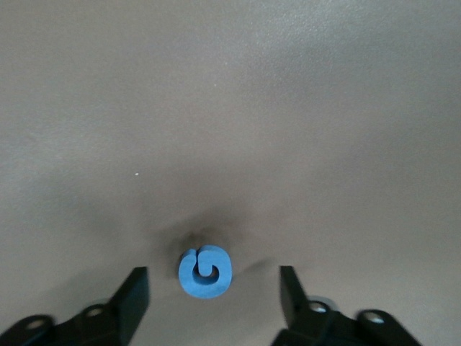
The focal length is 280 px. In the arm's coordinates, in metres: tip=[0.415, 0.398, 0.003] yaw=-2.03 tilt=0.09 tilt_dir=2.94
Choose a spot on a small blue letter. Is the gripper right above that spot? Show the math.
Small blue letter: at (205, 272)
Spot straight below the gripper: (213, 275)
Offset right in the picture ≈ -0.006 m
Offset up in the picture ≈ 0.003 m
Picture right, in the arm's axes = (cos(yaw), sin(yaw)) = (cos(-2.03), sin(-2.03)) = (-0.443, -0.896)
Picture up, in the arm's axes = (-sin(yaw), cos(yaw)) = (0.896, -0.443)
Move = offset right × picture right + offset up × picture up = -0.006 × (-0.443, -0.896) + 0.003 × (0.896, -0.443) = (0.005, 0.004) m
Target = tip + move = (0.415, 0.398) + (0.005, 0.004) = (0.420, 0.402) m
Distance to move = √(0.005² + 0.004²) = 0.006 m
Lined up (within 0.02 m)? 0.006 < 0.02, so yes
